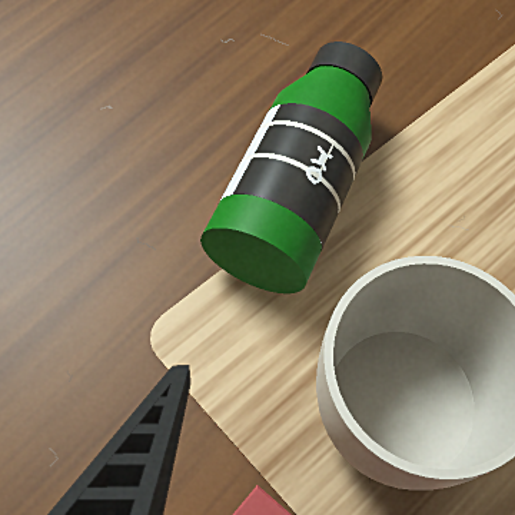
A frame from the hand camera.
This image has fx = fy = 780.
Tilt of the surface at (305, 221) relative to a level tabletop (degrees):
37 degrees
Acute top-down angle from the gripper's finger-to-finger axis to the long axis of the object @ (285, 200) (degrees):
68 degrees
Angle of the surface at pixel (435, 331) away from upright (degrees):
14 degrees
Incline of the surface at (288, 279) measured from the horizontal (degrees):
90 degrees
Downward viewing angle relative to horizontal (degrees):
65 degrees
